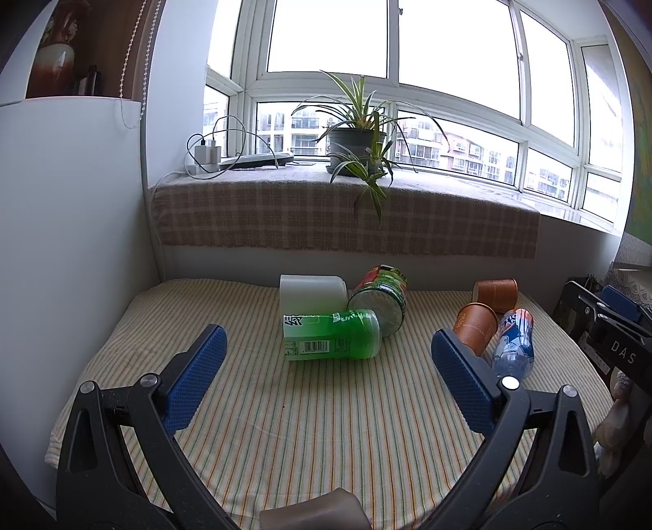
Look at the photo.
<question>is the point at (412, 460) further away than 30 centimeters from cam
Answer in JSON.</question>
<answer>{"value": false}</answer>
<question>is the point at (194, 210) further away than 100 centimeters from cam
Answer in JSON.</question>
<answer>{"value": false}</answer>
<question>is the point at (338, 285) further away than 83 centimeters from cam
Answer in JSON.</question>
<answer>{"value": false}</answer>
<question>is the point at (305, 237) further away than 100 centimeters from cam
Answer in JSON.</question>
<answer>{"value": false}</answer>
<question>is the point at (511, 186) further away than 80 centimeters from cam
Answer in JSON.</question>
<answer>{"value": true}</answer>
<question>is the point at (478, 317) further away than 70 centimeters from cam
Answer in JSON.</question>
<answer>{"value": false}</answer>
